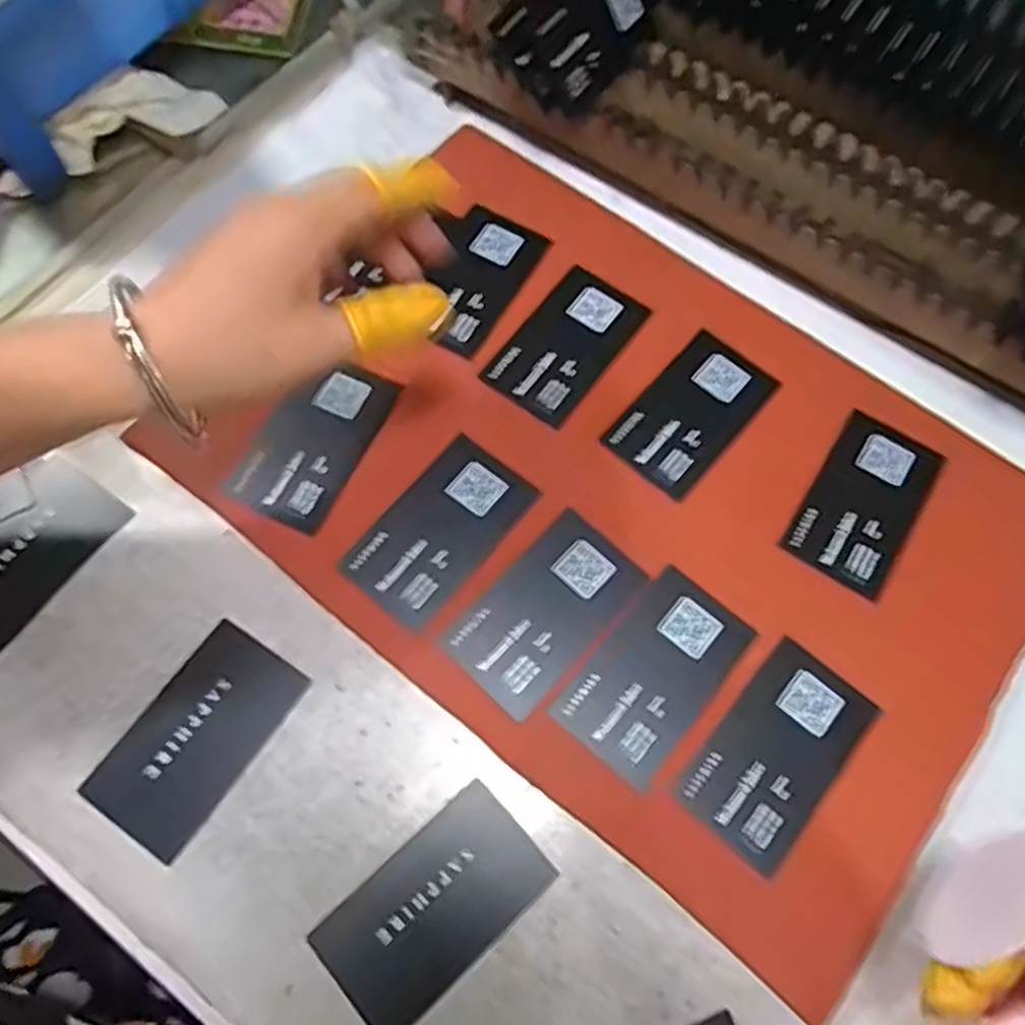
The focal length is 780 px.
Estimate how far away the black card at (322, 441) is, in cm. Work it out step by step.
Endpoints: (359, 368), (266, 516)
Actual size ≈ 8.3 cm
Apparent size = √((359 − 266)² + (516 − 368)²) = 175 px
Distance = focal length × actual size ÷ apparent size = 780 × 8.3 ÷ 175 = 37.0 cm
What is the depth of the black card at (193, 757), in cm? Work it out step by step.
Endpoints: (271, 650), (123, 830)
Actual size ≈ 9.7 cm
Apparent size = √((271 − 123)² + (830 − 650)²) = 233 px
Distance = focal length × actual size ÷ apparent size = 780 × 9.7 ÷ 233 = 32.5 cm
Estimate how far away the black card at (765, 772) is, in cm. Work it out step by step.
Endpoints: (837, 676), (718, 836)
Actual size ≈ 8.3 cm
Apparent size = √((837 − 718)² + (836 − 676)²) = 199 px
Distance = focal length × actual size ÷ apparent size = 780 × 8.3 ÷ 199 = 32.5 cm
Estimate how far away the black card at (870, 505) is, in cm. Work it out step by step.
Endpoints: (903, 436), (826, 575)
Actual size ≈ 7.5 cm
Apparent size = √((903 − 826)² + (575 − 436)²) = 159 px
Distance = focal length × actual size ÷ apparent size = 780 × 7.5 ÷ 159 = 36.8 cm
